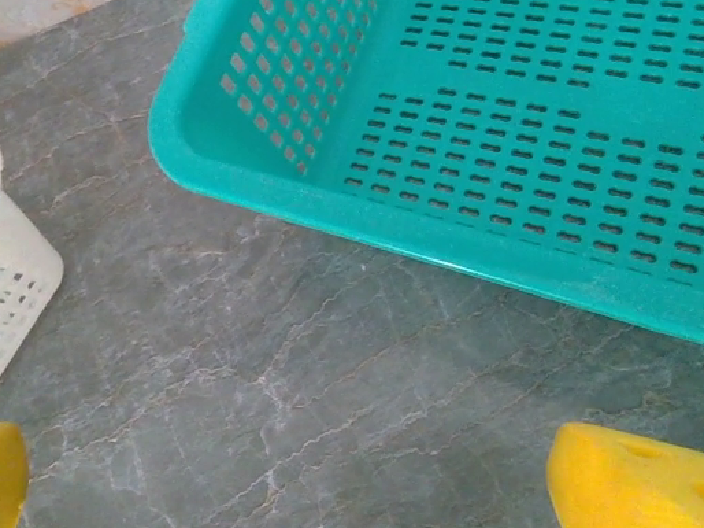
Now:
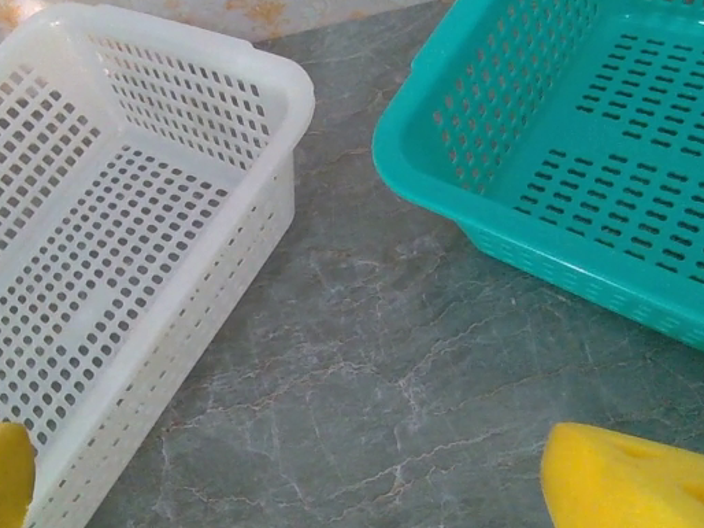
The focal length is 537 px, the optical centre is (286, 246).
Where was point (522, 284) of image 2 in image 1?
[370, 247]
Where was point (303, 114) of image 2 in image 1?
moved
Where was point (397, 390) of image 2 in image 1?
[258, 388]
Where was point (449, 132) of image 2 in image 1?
[249, 98]
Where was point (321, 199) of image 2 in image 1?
[152, 191]
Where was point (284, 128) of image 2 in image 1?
moved
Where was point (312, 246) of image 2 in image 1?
[150, 245]
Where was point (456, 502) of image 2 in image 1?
[333, 498]
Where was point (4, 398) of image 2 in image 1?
out of view
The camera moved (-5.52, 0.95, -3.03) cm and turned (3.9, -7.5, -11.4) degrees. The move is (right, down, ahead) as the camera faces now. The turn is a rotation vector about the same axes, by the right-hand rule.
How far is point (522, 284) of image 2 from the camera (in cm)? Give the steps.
Same point in image 1: (370, 247)
Lens distortion: small
Without the rotation = (370, 247) rotated by (-3.9, 7.5, 11.4) degrees = (438, 308)
Shift in x = 438 − 522 = -84 px
Pixels from centre = 438 − 286 = 152 px
Depth = (focal length × move right − pixels from centre × move ahead) ÷ shift = (537 × (-5.52) − 152 × (-3.03)) ÷ (-84) = (-2964.24 − (-460.56)) ÷ (-84) = -2503.68 ÷ (-84) = 29.8 cm
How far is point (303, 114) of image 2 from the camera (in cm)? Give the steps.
Same point in image 1: it moved, so can't triangulate
Estimated depth ≈ 25.9 cm
